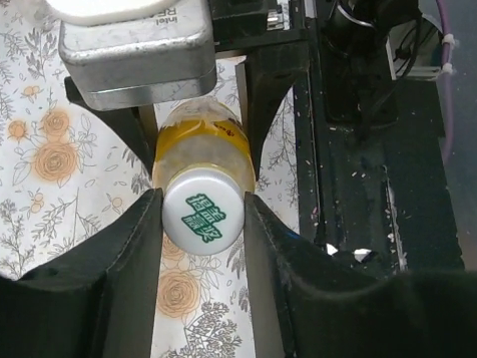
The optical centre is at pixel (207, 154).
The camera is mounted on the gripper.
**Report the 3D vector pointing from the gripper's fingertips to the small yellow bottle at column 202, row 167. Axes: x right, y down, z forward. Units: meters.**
(0.000, -0.013, -0.010)

